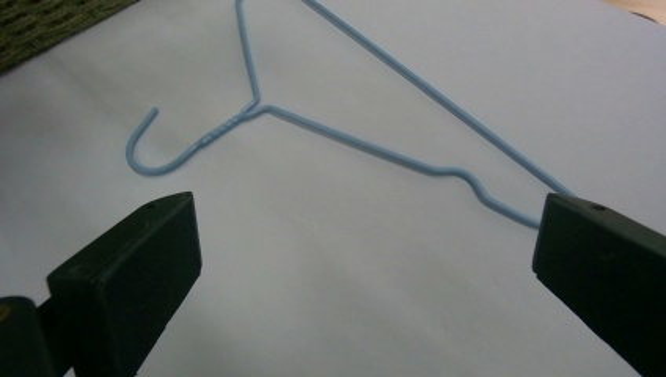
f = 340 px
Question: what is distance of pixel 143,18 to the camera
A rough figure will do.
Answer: 31 cm

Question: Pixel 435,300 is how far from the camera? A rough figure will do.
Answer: 18 cm

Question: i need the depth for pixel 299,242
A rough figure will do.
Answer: 20 cm

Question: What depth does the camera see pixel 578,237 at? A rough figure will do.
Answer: 8 cm

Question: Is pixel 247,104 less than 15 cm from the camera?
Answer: nope

